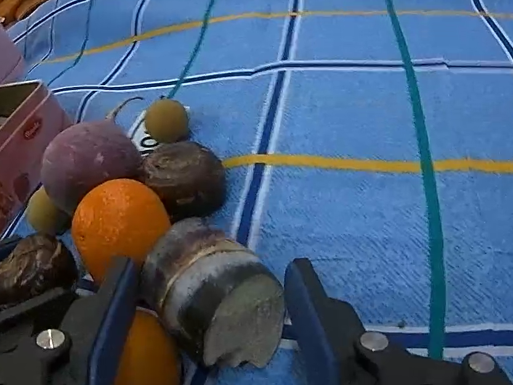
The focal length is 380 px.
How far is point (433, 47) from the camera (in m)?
0.201
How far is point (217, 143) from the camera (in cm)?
20.2
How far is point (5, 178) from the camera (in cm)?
22.0
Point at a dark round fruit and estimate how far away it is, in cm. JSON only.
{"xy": [186, 174], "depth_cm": 16.7}
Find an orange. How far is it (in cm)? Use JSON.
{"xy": [121, 219], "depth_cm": 12.9}
